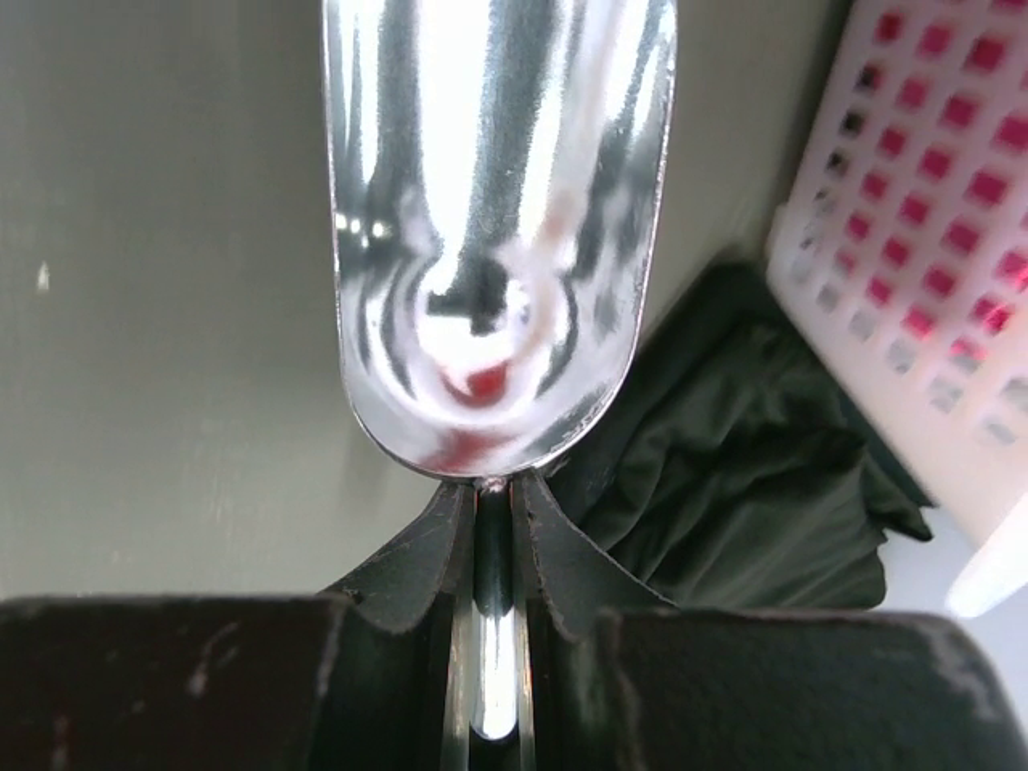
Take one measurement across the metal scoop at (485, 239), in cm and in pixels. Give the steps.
Actual size: about 5.9 cm
Endpoints: (336, 239), (652, 239)
Apparent size = 652 - 336 = 316 px
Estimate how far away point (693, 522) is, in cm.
21.2
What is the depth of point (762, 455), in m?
0.207
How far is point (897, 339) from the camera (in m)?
0.150
